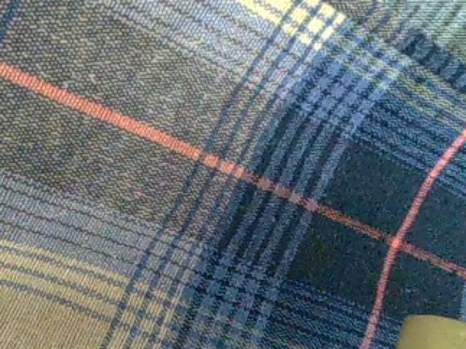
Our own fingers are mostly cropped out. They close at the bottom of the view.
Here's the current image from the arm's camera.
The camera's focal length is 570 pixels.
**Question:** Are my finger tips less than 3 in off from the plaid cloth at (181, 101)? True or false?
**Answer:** True.

